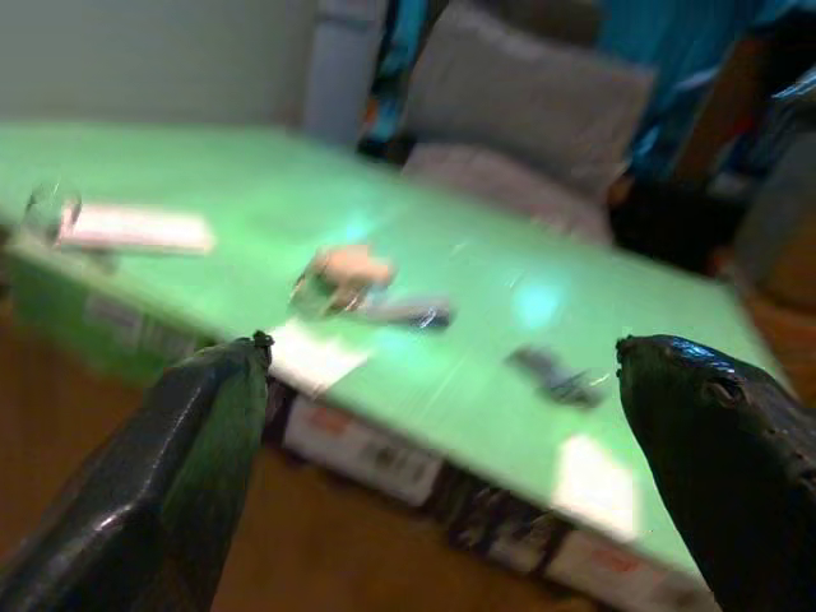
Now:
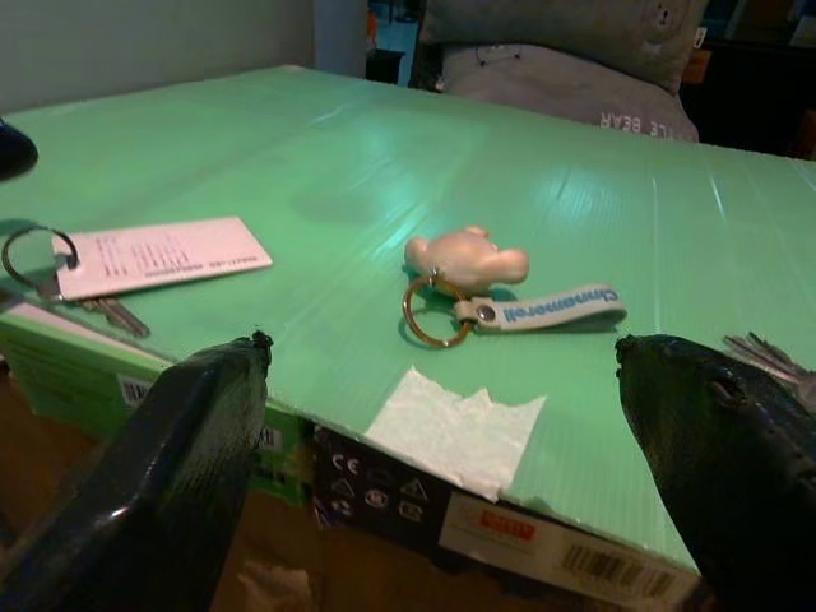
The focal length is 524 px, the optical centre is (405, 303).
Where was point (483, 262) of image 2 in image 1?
[359, 267]
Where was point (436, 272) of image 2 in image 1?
[323, 267]
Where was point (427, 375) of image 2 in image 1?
[298, 327]
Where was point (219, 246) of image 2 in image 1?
[180, 233]
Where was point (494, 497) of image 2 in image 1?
[317, 394]
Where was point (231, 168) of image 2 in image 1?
[204, 189]
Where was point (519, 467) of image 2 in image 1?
[340, 383]
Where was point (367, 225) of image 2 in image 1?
[296, 243]
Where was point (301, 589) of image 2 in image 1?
hidden
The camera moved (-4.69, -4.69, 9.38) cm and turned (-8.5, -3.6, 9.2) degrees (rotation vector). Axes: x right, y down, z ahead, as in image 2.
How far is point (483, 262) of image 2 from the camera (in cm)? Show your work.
In image 1: (359, 267)
Lens distortion: small
Corrected for the turn = (359, 267) rotated by (8.5, 3.6, -9.2) degrees = (380, 193)
Parallax in x = 380 - 483 = -103 px
Pixels from centre = 380 - 405 = -25 px
Depth = (focal length × move right - pixels from centre × move ahead) / parallax = (524 × (-4.69) - (-25) × 9.38) / (-103) = (-2457.56 - (-234.5)) / (-103) = -2223.06 / (-103) = 21.6 cm
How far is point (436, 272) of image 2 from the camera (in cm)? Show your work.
In image 1: (323, 267)
Lens distortion: small
Corrected for the turn = (323, 267) rotated by (8.5, 3.6, -9.2) degrees = (344, 200)
Parallax in x = 344 - 436 = -92 px
Pixels from centre = 344 - 405 = -61 px
Depth = (focal length × move right - pixels from centre × move ahead) / parallax = (524 × (-4.69) - (-61) × 9.38) / (-92) = (-2457.56 - (-572.18)) / (-92) = -1885.38 / (-92) = 20.5 cm
